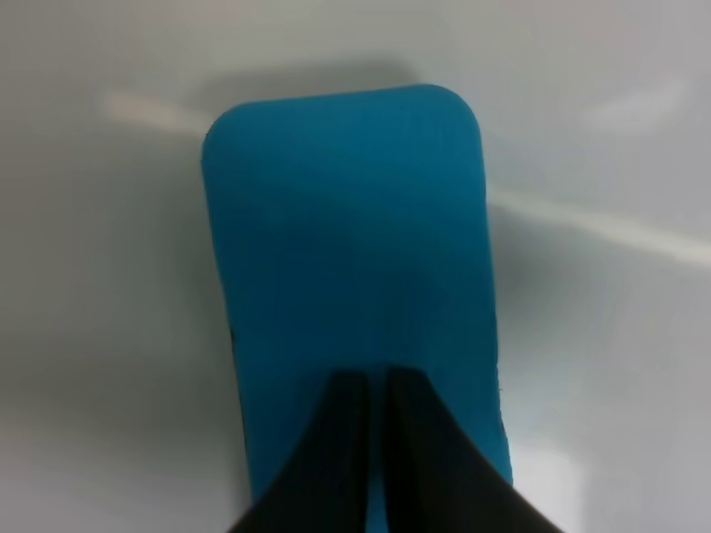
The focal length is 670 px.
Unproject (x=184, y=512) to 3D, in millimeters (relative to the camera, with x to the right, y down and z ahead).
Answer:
(-37, 52, 146)

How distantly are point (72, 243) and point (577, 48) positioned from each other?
0.365 feet

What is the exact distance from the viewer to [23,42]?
134 millimetres

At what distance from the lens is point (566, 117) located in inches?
5.68

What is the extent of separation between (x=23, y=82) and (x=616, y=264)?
0.128m

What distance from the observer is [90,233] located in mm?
138

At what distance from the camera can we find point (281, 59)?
137mm

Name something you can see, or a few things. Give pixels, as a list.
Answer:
- eraser (343, 245)

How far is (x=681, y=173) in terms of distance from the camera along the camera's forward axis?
0.147 m

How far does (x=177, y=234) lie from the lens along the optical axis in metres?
0.139

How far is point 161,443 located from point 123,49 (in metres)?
0.078

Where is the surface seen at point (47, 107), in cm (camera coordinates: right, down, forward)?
(-6.1, -3.2, 13.5)

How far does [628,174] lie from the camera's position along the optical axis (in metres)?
0.147

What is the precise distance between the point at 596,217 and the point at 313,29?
2.81 inches

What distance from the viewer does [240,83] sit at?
0.137 meters
